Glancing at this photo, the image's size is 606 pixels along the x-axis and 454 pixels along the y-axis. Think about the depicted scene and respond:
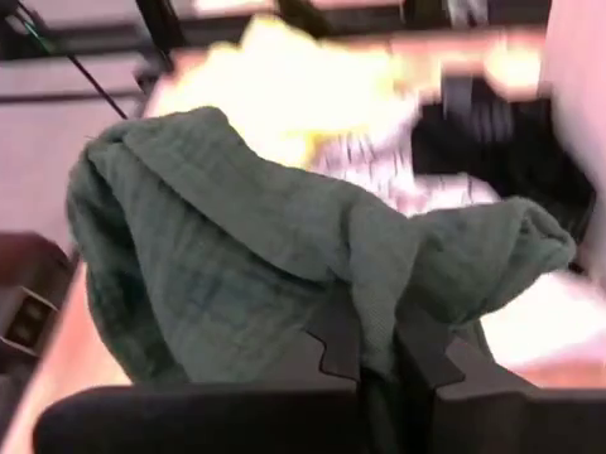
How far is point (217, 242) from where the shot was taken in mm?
121

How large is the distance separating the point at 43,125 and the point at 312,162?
1.763 m

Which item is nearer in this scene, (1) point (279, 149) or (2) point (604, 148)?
(2) point (604, 148)

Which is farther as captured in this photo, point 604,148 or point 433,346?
point 604,148

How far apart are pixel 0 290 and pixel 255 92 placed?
285 millimetres

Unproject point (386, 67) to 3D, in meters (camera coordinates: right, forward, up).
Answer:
(0.101, 0.481, 0.190)

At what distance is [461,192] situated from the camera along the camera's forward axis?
330 mm

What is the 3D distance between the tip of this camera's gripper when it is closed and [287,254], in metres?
0.024

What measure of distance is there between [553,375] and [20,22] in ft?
2.615

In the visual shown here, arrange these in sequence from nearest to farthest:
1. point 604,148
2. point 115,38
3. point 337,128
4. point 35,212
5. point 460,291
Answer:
point 460,291
point 604,148
point 337,128
point 115,38
point 35,212

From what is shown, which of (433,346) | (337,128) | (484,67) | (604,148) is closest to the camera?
(433,346)

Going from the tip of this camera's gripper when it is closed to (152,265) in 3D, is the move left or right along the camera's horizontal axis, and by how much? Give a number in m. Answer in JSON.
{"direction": "left", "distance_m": 0.063}

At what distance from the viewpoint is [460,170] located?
337 millimetres

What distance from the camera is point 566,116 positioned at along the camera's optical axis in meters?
0.330

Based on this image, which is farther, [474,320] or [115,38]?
[115,38]

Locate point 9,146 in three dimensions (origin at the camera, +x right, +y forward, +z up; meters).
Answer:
(-1.167, 1.688, 0.320)

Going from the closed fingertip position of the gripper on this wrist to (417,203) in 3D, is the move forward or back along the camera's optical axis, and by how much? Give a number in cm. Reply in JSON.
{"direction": "forward", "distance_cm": 22.7}

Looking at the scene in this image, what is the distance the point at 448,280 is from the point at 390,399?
4.3 cm

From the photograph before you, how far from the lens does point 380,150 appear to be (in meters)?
0.365

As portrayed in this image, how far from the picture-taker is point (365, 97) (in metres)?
0.400

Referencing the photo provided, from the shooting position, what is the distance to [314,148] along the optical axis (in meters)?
0.384

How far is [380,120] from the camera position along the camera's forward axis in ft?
1.222

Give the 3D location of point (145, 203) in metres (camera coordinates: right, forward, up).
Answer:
(-0.048, 0.128, 0.007)

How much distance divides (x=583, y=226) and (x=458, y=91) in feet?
0.523

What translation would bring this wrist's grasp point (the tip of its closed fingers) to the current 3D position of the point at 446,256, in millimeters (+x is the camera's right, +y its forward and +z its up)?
(22, 1, 11)

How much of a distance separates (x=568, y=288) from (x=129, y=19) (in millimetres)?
689

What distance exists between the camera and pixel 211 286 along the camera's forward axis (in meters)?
0.119
